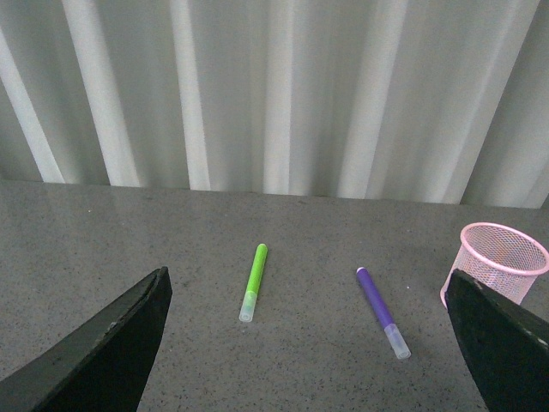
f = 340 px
Suppose the robot wants the purple pen at pixel (382, 311) to leave its view as fast as possible. Should it rotate the camera left or right?
A) right
B) left
Answer:
B
If you covered the left half of this photo with your hand, would most of the purple pen at pixel (382, 311) still be visible?
A) no
B) yes
Answer:
B
